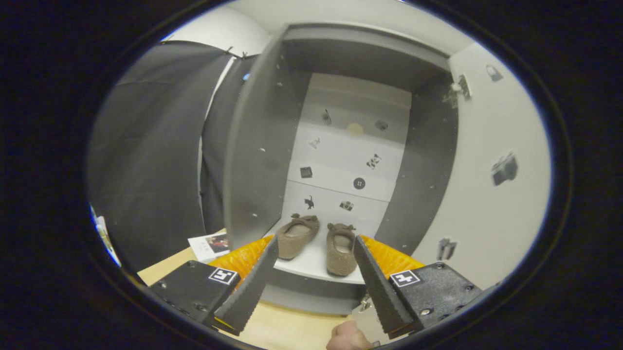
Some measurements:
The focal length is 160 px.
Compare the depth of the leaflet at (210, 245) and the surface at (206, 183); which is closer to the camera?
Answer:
the leaflet at (210, 245)
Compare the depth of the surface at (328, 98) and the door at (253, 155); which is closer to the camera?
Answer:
the door at (253, 155)
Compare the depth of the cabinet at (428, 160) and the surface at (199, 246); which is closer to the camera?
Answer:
the cabinet at (428, 160)
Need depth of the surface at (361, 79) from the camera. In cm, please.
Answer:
~43.0 cm
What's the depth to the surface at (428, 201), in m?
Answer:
~0.234 m
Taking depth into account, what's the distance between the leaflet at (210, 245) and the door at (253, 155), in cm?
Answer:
~56.2 cm
